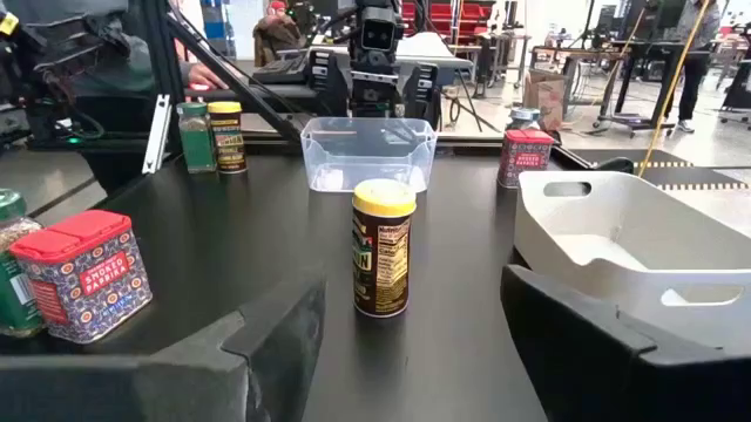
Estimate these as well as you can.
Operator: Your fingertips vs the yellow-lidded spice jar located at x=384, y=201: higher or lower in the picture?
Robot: lower
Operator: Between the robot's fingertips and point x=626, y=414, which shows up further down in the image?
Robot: point x=626, y=414
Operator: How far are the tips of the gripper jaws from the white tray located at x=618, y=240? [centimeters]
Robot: 43.6 centimeters
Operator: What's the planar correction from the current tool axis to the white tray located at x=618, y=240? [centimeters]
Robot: 27.1 centimeters to the right; 13.1 centimeters down
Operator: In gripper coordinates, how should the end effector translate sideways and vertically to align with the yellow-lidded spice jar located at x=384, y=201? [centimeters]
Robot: 0.9 centimeters to the left; 3.5 centimeters down
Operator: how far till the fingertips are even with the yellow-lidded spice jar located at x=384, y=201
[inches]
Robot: 6.9 inches
